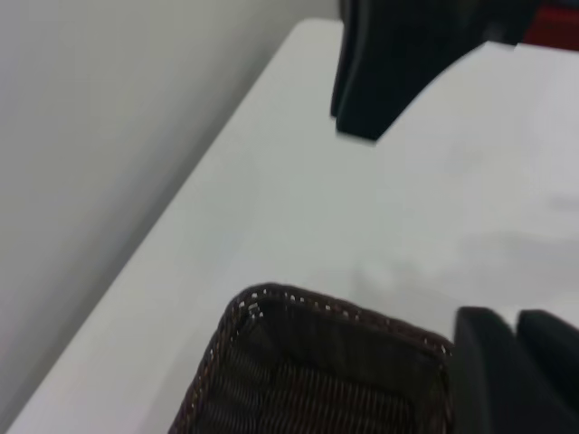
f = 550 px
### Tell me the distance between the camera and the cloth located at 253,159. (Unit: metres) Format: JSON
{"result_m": null}

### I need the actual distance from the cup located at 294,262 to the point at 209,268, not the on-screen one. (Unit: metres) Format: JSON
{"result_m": null}

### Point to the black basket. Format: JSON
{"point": [317, 371]}

